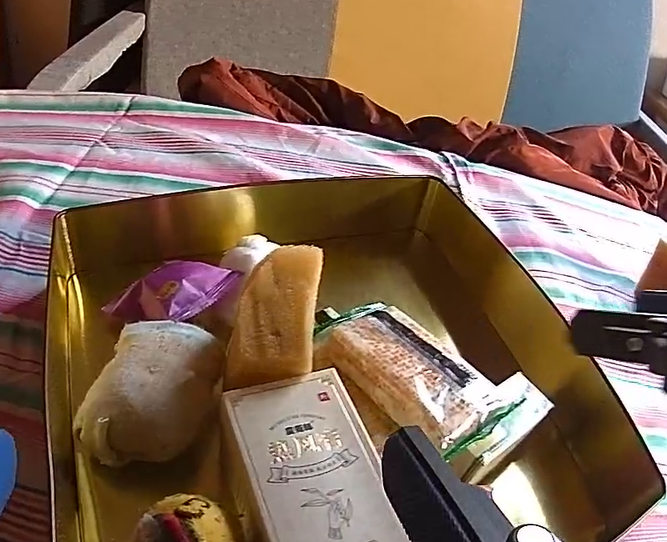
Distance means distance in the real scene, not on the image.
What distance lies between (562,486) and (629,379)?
0.126 meters

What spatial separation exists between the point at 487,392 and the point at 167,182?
0.307 meters

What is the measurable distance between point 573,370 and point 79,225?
314 mm

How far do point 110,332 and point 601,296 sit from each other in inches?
15.53

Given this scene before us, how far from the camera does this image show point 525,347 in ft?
1.041

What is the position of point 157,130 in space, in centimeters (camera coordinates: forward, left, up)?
(47.2, 16.9, 14.1)

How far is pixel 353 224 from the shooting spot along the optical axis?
383mm

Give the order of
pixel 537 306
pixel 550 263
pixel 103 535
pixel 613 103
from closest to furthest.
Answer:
pixel 103 535 < pixel 537 306 < pixel 550 263 < pixel 613 103

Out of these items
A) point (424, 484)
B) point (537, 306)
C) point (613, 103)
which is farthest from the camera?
point (613, 103)

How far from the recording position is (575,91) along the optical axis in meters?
1.001

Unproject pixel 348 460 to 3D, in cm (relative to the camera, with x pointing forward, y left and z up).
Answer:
(18.8, -0.8, -7.2)

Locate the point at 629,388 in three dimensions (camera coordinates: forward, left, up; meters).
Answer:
(0.330, -0.227, -0.082)

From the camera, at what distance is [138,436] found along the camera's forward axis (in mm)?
199

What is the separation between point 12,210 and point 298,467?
0.306 meters

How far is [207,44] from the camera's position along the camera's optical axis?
93.6 cm

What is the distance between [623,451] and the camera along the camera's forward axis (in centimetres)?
23.8

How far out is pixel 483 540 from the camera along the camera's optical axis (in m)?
0.077

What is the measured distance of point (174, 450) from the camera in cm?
20.9

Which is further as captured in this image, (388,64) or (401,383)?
(388,64)

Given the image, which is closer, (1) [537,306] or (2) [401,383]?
(2) [401,383]

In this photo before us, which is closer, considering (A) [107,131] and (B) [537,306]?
(B) [537,306]

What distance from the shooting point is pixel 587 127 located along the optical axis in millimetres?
731

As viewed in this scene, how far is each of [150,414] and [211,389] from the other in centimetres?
3.5
